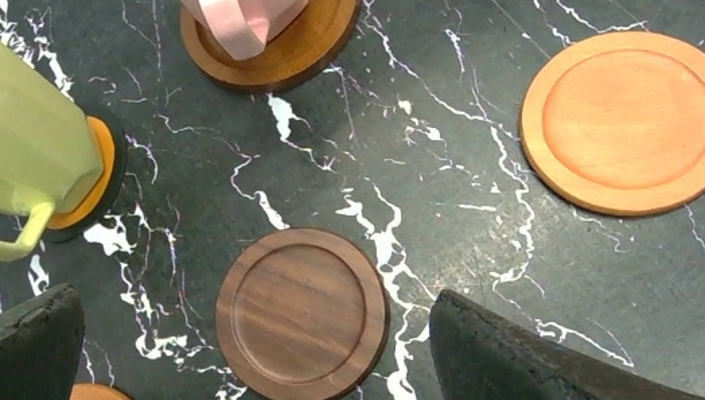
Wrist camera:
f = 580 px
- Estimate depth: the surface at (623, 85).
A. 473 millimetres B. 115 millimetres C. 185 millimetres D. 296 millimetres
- D. 296 millimetres
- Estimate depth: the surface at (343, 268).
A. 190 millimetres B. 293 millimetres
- B. 293 millimetres
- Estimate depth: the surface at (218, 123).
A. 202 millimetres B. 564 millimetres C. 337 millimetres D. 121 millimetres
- C. 337 millimetres
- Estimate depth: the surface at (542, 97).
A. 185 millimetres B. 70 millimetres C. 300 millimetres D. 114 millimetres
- C. 300 millimetres
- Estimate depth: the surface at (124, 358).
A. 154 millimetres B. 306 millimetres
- B. 306 millimetres
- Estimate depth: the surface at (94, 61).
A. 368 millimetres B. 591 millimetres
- A. 368 millimetres
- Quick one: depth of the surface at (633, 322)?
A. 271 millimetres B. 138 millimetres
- A. 271 millimetres
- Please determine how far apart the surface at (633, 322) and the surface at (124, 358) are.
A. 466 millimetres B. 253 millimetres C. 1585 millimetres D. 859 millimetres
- B. 253 millimetres
